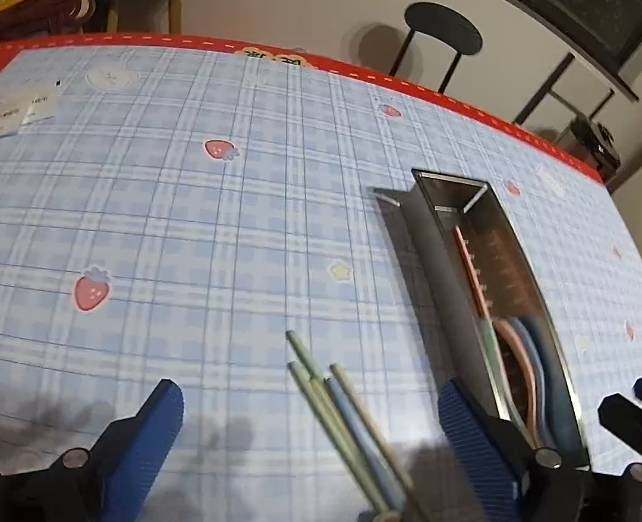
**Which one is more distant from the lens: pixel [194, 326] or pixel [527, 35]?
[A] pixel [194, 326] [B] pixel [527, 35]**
B

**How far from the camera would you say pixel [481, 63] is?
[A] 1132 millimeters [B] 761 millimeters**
A

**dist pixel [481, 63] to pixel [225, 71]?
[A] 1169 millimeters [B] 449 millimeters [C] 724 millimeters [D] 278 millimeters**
A

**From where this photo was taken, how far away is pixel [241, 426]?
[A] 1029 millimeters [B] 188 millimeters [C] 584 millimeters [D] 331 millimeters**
B

